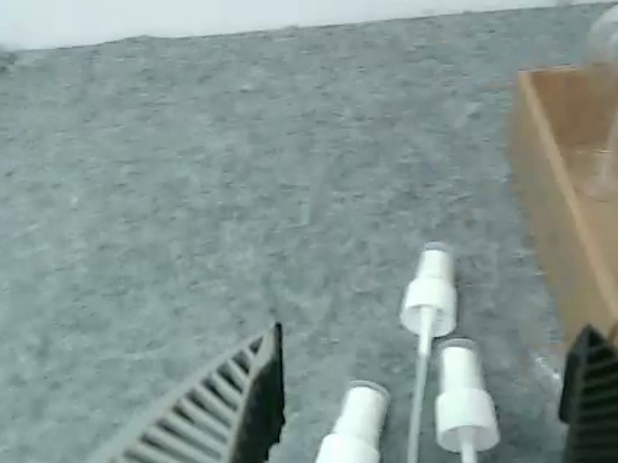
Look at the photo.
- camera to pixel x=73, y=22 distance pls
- Close to 42.5 cm.
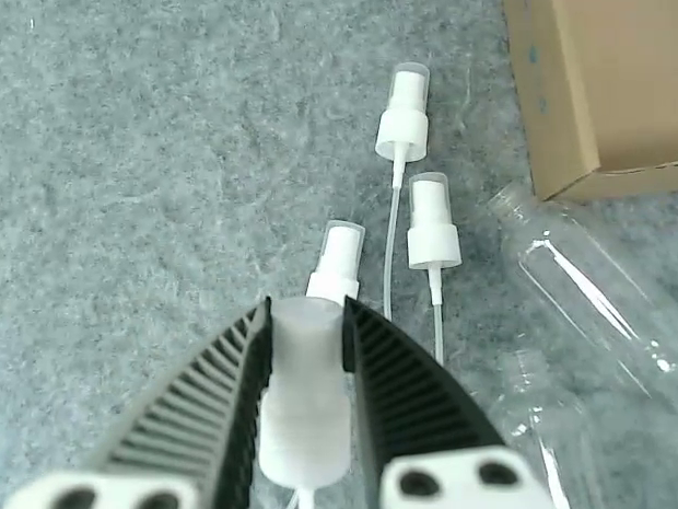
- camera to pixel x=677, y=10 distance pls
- Close to 23.6 cm.
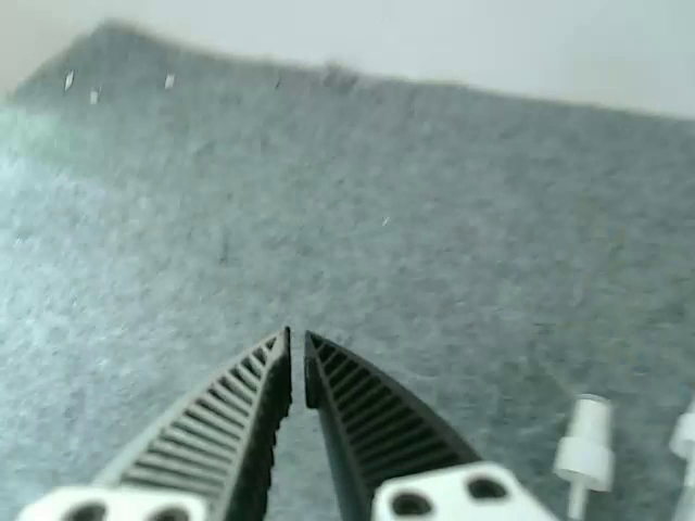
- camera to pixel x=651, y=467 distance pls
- Close to 22.3 cm.
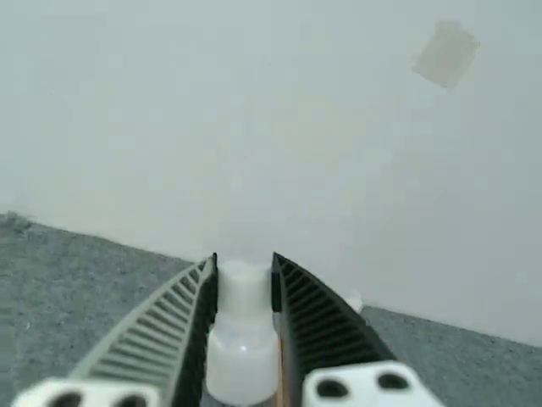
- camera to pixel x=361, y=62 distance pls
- Close to 40.9 cm.
